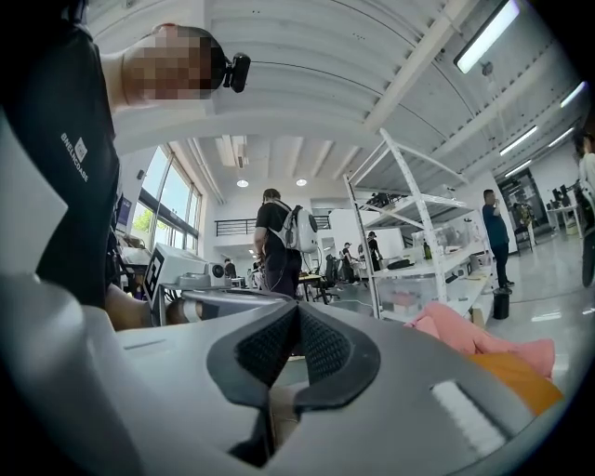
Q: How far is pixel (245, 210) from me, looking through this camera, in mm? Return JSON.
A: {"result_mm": 6377}
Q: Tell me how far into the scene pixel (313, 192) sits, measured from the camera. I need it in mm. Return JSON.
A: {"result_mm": 6796}
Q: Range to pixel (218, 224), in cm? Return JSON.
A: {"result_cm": 603.0}
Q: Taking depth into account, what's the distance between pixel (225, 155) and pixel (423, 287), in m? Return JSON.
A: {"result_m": 5.873}
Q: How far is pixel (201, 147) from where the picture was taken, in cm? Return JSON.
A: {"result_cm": 361.6}
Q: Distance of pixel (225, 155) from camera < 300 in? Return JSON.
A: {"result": true}
